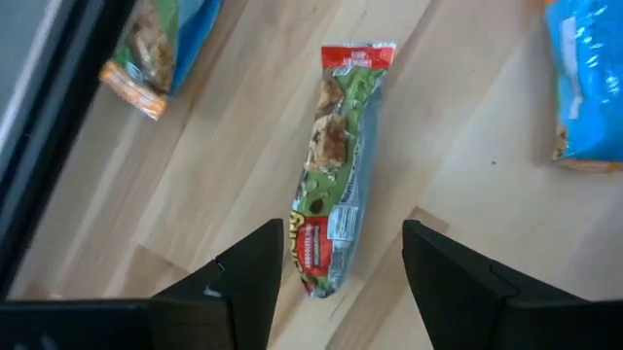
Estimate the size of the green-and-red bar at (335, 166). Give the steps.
Physical size ≈ 12.3 cm
Endpoints: (311, 295), (359, 45)
Apparent size = √((359 - 311)² + (295 - 45)²) = 255 px
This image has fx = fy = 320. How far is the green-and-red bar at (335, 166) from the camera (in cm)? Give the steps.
Distance = focal length · physical size / apparent size = 320 · 12.3 / 255 = 15.4 cm
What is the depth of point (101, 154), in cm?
17.7
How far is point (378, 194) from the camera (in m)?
0.172
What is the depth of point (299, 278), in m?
0.181
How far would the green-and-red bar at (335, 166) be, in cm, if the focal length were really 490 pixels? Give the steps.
Distance = focal length · physical size / apparent size = 490 · 12.3 / 255 = 23.6 cm
